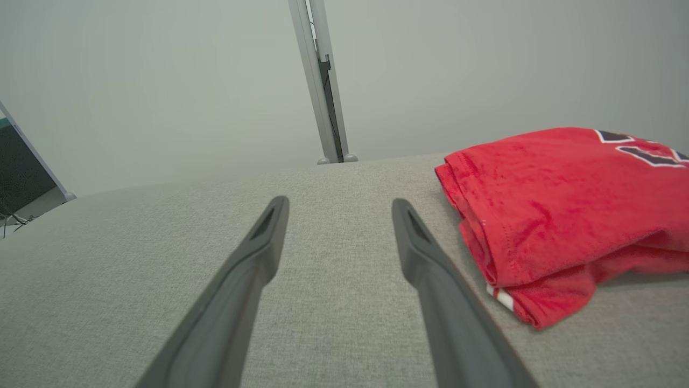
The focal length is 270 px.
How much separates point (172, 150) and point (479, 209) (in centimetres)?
86.4

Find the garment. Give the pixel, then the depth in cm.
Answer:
(549, 200), 18.7 cm

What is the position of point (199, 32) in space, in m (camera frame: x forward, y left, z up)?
(0.617, 0.341, 0.373)

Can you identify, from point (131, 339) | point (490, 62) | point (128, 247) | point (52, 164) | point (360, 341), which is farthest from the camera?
point (52, 164)

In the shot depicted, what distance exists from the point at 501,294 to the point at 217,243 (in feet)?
0.885

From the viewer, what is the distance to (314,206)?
32.0 centimetres

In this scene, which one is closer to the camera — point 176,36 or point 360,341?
point 360,341

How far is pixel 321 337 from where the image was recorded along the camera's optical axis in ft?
0.598

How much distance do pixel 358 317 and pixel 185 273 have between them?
0.587ft

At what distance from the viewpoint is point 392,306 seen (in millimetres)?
192

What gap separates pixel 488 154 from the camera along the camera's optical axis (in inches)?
10.13

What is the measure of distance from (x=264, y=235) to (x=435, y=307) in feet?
0.176

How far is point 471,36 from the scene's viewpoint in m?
0.568

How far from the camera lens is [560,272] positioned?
0.169m

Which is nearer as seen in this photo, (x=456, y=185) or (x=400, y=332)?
(x=400, y=332)

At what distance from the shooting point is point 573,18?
0.522 metres

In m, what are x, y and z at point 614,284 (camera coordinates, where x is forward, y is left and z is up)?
(0.179, -0.193, -0.068)

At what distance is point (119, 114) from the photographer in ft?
2.434
